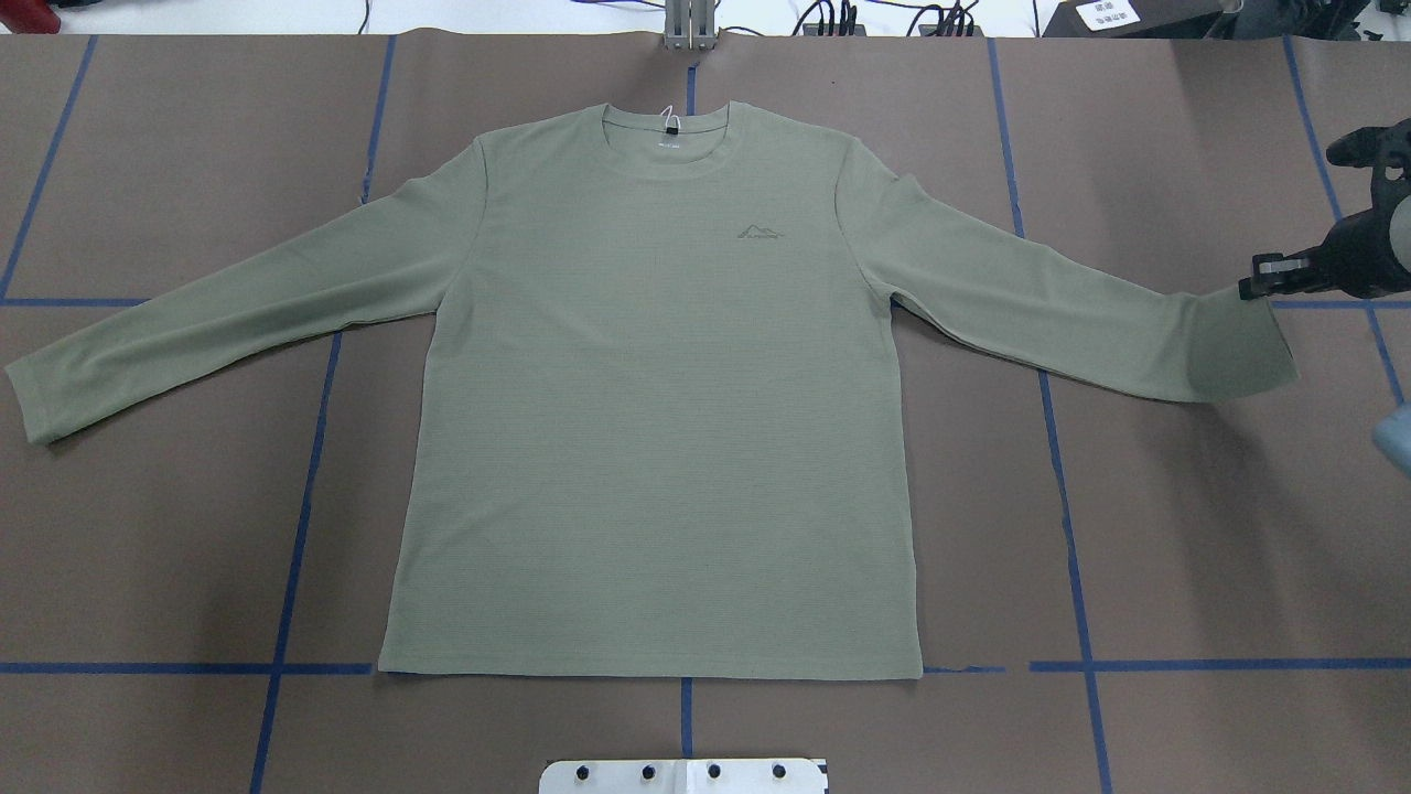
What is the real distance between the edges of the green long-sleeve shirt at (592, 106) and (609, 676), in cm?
68.3
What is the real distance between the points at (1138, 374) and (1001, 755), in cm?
43.9
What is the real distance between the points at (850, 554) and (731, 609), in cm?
13.5
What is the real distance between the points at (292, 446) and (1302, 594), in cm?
106.7
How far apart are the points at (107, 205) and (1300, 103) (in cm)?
151.8
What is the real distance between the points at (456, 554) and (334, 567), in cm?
12.5
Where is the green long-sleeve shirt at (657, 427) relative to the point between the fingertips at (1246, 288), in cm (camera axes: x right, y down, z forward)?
-60.6, 14.4, 5.6
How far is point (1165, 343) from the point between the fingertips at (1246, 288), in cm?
10.9
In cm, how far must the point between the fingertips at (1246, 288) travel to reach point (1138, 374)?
13.3
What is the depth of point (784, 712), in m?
0.74
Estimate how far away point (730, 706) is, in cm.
74.3
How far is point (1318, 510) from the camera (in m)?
0.82
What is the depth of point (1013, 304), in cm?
89.6
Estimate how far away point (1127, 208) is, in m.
0.94
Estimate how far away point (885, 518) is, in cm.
80.7
